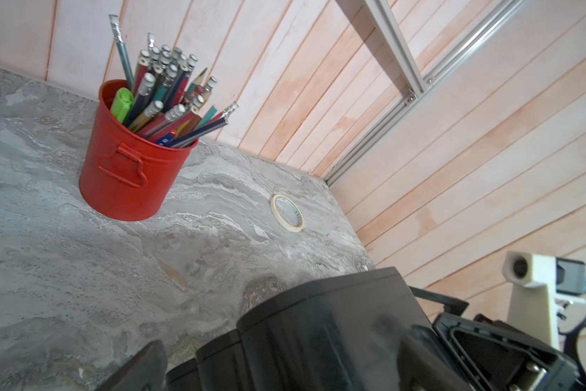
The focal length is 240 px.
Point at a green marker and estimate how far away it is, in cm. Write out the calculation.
Location: (121, 101)
Endpoints: (116, 119), (128, 89)
Apparent span = √((128 − 116)² + (119 − 89)²) = 32 px
Physical span ≈ 2.6 cm
Depth = focal length × physical span / apparent span = 240 × 2.6 / 32 = 19.5 cm
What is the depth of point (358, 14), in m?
0.47
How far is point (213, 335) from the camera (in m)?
0.27
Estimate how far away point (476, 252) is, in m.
0.61
